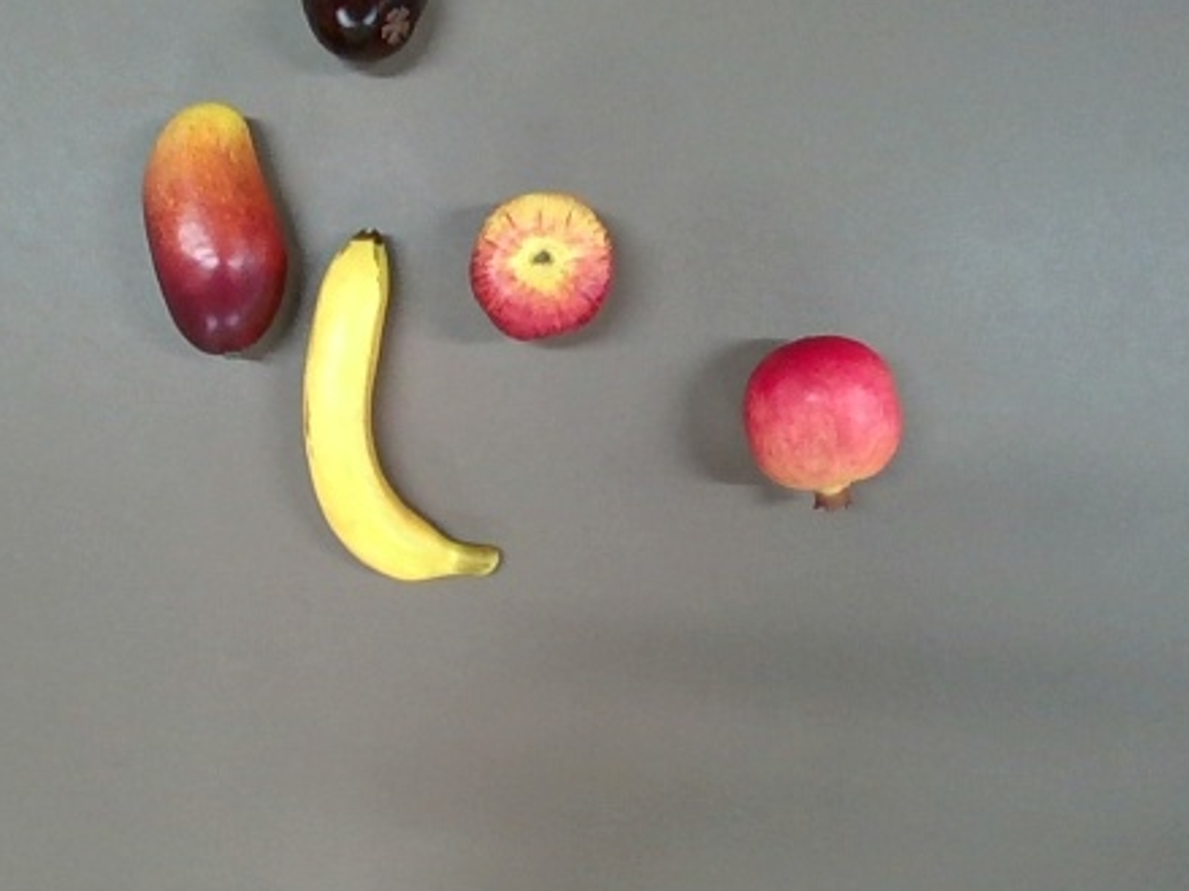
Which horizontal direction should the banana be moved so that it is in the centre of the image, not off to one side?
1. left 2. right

2

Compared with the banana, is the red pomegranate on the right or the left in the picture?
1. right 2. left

1

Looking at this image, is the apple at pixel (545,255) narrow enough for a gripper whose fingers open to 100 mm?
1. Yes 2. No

1

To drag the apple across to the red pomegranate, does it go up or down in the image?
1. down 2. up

1

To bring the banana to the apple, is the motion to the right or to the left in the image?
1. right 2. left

1

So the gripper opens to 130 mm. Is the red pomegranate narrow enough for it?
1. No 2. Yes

2

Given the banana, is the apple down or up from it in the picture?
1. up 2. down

1

